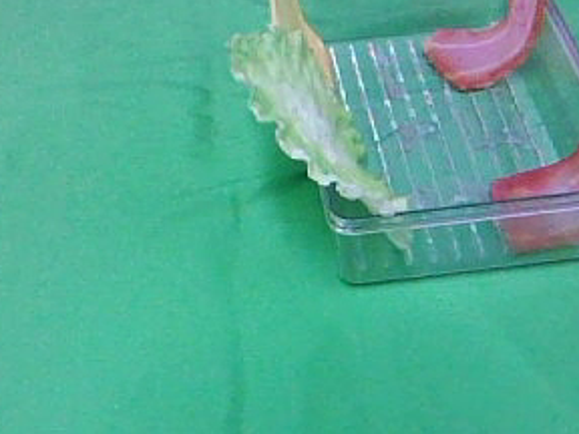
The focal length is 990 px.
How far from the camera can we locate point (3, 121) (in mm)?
526

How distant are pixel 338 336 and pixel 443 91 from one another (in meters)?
0.17

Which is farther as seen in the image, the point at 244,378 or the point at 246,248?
the point at 246,248

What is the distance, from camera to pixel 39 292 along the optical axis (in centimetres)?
44.9

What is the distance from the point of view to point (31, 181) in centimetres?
49.7

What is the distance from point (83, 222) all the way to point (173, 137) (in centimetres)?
7.0

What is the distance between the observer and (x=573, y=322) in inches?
17.04

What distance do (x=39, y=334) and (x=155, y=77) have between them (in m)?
0.18

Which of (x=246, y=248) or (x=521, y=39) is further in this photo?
(x=521, y=39)

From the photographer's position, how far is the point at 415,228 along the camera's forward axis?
1.358ft

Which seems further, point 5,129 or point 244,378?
point 5,129

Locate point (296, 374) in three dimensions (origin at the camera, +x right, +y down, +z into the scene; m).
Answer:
(0.003, 0.067, 0.417)

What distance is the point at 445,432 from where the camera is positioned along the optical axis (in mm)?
398

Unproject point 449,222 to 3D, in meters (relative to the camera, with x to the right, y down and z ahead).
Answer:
(0.066, 0.002, 0.415)

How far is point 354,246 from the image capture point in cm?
42.9

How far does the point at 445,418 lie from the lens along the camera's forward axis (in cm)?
40.3

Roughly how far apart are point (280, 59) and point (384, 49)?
0.453 feet

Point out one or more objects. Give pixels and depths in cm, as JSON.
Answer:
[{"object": "tray", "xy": [461, 232], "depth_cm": 42.9}, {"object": "lettuce", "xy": [300, 121], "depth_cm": 42.0}]
